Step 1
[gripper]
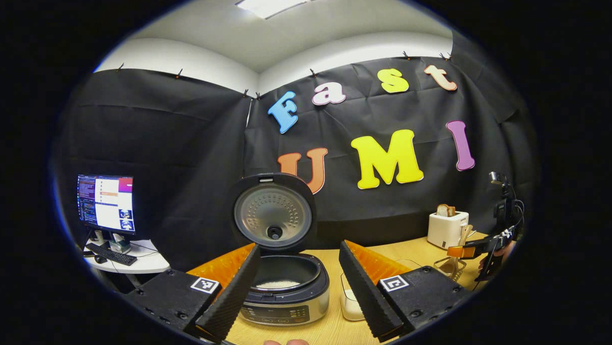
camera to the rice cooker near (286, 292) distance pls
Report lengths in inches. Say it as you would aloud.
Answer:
Eight inches.
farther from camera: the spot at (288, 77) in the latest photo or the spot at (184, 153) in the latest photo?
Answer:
The spot at (288, 77) in the latest photo.
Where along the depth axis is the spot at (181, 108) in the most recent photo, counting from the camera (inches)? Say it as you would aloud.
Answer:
Twenty-seven inches.
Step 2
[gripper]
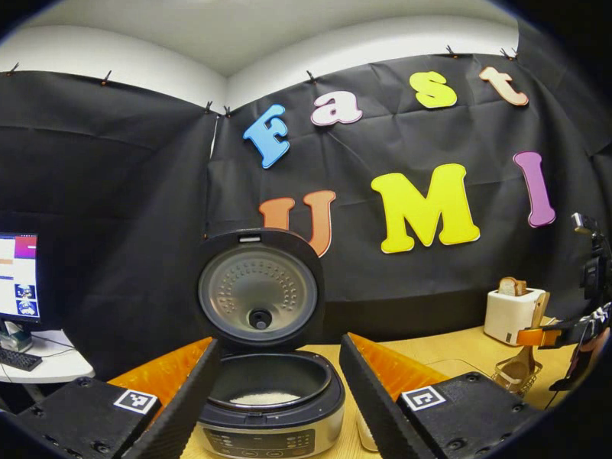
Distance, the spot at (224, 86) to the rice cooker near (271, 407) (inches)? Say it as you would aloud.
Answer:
Ninety-four inches.
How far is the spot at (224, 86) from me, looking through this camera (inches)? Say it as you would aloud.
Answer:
Sixty-eight inches.
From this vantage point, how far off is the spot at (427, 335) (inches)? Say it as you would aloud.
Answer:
Twenty-six inches.
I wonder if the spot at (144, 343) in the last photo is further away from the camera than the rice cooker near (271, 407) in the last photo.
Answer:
Yes.
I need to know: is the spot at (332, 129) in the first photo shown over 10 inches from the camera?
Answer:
Yes.
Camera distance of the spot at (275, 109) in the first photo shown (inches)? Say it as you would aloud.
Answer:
Forty-two inches.
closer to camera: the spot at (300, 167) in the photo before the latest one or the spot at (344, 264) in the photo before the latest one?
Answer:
The spot at (344, 264) in the photo before the latest one.
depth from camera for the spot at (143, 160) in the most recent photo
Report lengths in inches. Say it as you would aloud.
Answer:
Thirty-two inches.
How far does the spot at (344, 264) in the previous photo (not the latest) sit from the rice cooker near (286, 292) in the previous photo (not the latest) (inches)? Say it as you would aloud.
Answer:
Six inches.
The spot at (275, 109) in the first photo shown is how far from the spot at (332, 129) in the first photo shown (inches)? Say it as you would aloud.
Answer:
Nineteen inches.
